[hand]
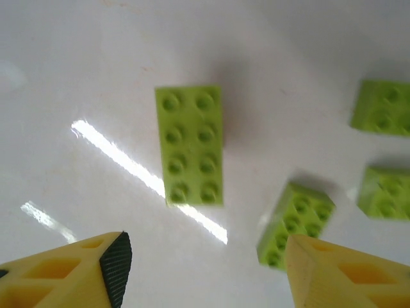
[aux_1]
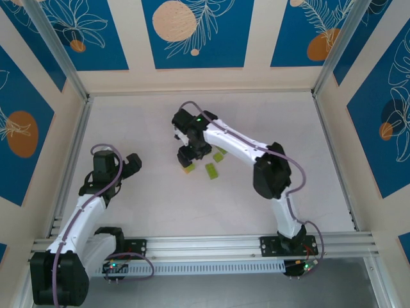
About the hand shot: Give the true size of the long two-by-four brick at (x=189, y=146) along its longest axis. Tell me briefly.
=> Roughly 60 millimetres at its longest.
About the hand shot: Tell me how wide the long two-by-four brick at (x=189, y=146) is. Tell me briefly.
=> About 30 millimetres.
